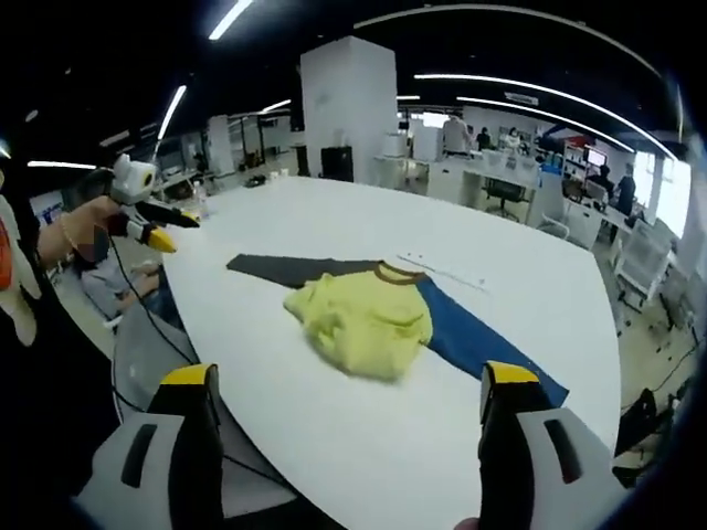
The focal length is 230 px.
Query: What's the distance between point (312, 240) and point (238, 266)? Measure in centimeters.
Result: The estimated distance from point (238, 266) to point (312, 240) is 26.6 centimeters.
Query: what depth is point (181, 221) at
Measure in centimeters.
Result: Point (181, 221) sits 33.7 centimeters from the camera.
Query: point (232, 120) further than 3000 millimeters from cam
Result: yes
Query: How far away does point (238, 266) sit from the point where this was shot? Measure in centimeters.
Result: The distance from the camera to point (238, 266) is 67.5 centimeters.
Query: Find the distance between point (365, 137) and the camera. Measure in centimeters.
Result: The distance between the lens and point (365, 137) is 286.6 centimeters.
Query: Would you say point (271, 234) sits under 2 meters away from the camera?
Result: yes
